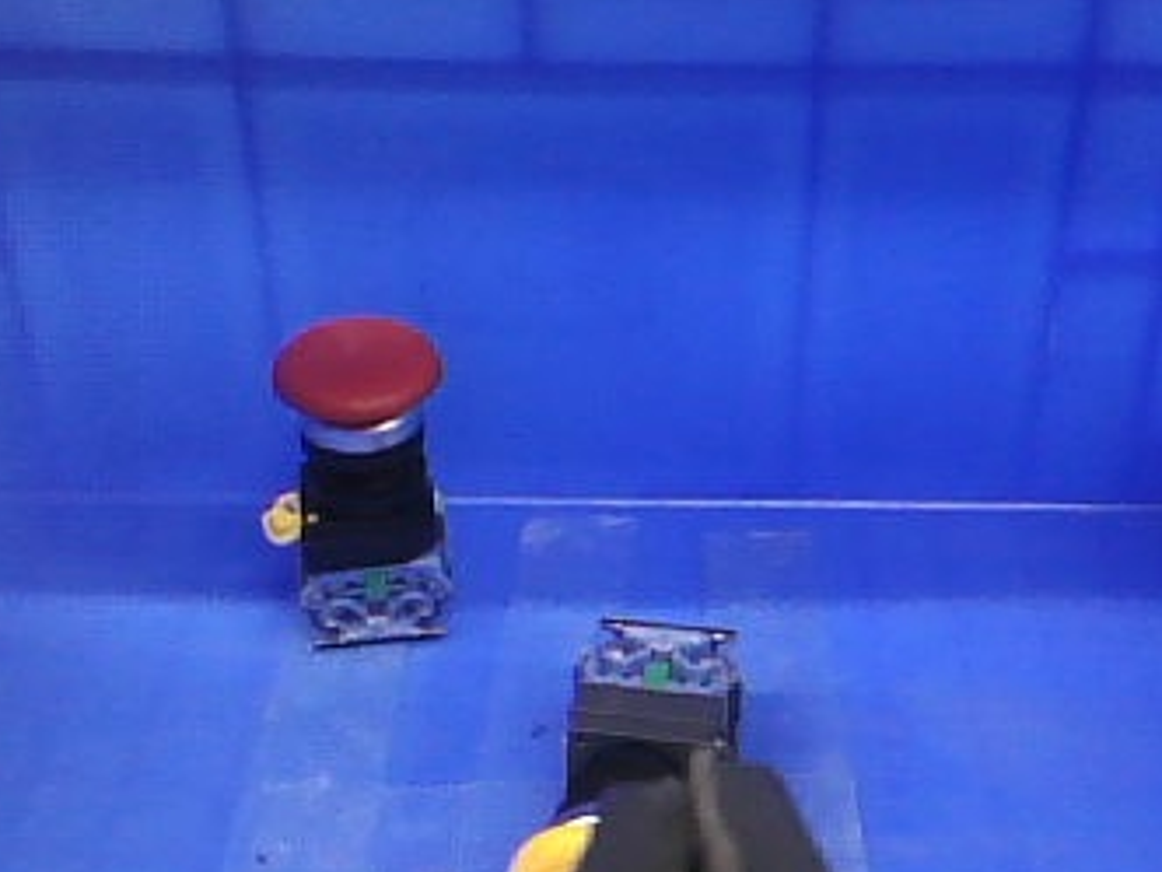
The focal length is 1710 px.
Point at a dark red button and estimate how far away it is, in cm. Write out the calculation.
Location: (358, 369)
Edge pixels: (274, 371), (442, 371)
Span in pixels = 442 − 274 = 168 px
Actual span ≈ 3.5 cm
Distance from the camera = focal length × actual span ÷ span in pixels = 1710 × 3.5 ÷ 168 = 35.6 cm
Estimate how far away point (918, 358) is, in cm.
42.3
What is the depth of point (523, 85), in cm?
38.1
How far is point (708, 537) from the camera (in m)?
0.428
